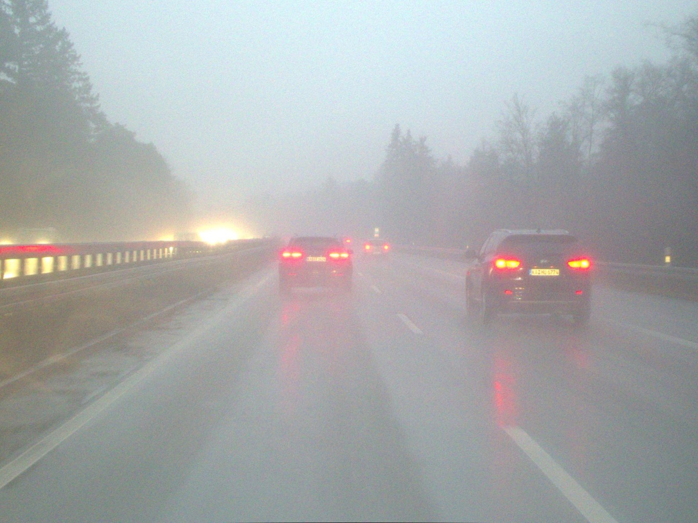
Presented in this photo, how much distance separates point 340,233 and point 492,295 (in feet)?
40.7

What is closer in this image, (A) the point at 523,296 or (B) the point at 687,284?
(A) the point at 523,296

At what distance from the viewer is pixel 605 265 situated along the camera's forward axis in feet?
80.6

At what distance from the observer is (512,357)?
2445 cm

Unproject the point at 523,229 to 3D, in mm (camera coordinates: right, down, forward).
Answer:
(2853, -524, 24485)

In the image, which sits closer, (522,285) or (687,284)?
(522,285)

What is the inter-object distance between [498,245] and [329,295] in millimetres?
12449

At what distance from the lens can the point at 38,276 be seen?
69.6ft

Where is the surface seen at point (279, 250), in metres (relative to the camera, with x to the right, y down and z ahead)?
(-1.69, -0.27, 36.56)

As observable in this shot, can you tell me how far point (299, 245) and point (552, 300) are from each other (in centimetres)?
1297

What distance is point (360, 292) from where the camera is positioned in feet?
120

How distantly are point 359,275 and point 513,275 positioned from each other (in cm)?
1243

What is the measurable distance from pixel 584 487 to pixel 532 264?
1538 cm

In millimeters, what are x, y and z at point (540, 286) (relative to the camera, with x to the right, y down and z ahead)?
(3119, 403, 24387)

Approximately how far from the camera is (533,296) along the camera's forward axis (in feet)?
79.8

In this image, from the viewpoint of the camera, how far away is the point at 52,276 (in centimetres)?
2237

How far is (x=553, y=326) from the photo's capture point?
24.4 meters

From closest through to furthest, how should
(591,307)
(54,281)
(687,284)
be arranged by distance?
(54,281) → (591,307) → (687,284)

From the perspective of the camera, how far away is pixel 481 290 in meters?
24.5

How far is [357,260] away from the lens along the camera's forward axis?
3653cm

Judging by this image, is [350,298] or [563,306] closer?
[563,306]

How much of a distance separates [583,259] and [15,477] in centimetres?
1632

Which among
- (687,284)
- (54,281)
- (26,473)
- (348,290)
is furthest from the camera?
(687,284)
